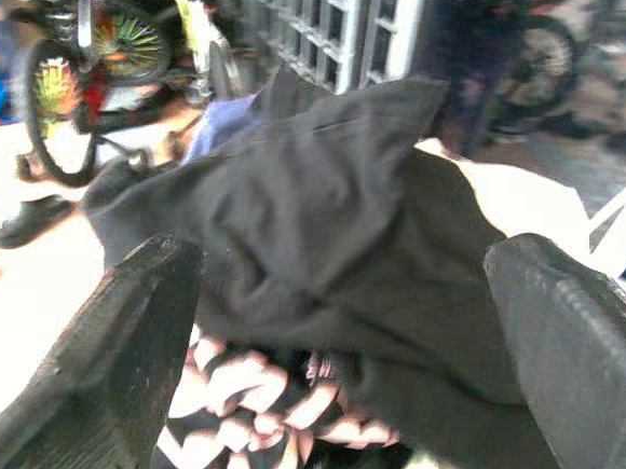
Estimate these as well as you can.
How far does the point at x=337, y=38 lie from the point of view of this shot?
Options: 36 cm | 20 cm | 114 cm | 64 cm
-> 114 cm
Tell me which of the black garment seen at x=324, y=217 and the point at x=542, y=291 is more distant from the lens.
Options: the black garment seen at x=324, y=217 | the point at x=542, y=291
-> the black garment seen at x=324, y=217
Need to know if the point at x=404, y=392 is further from the camera than the point at x=27, y=99.
Options: No | Yes
-> No
